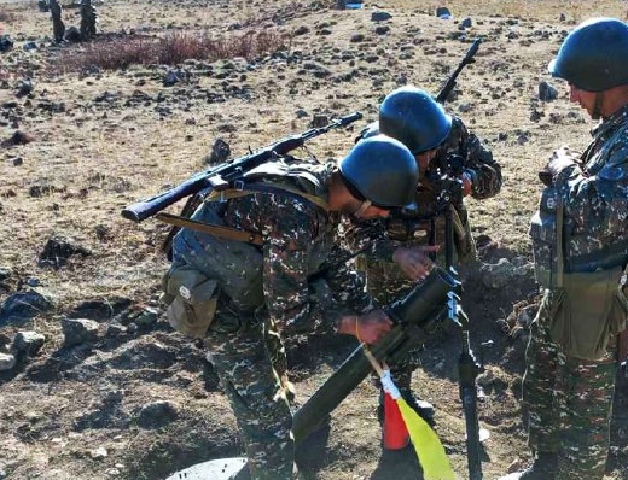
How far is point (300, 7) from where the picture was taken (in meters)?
29.2

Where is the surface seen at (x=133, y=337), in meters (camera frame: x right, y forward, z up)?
(-1.25, 5.51, -0.67)

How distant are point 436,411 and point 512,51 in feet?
41.1

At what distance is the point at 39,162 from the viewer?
9.73 meters

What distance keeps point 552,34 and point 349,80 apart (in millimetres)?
6436

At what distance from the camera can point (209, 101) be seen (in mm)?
12894

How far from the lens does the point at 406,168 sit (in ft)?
10.1

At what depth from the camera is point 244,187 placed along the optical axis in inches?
126

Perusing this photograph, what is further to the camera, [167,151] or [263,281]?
[167,151]

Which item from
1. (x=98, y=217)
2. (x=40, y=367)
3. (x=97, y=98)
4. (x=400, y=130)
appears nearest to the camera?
(x=400, y=130)

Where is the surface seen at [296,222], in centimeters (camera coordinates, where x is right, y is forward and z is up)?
(-7, 308, 7)

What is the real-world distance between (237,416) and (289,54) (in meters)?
14.2

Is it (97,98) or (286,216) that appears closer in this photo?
(286,216)

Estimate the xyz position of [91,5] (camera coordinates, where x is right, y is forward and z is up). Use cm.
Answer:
(-631, 2284, 664)

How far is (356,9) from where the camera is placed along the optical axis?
2537cm

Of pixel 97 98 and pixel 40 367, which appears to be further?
pixel 97 98

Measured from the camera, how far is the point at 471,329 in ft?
18.0

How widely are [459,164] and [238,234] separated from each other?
1373 mm

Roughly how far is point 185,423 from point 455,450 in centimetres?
158

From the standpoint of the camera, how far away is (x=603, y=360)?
3363 millimetres

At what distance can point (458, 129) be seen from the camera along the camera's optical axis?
4.19 metres

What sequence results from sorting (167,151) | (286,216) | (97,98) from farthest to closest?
(97,98) > (167,151) > (286,216)

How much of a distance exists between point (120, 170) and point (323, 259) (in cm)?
641
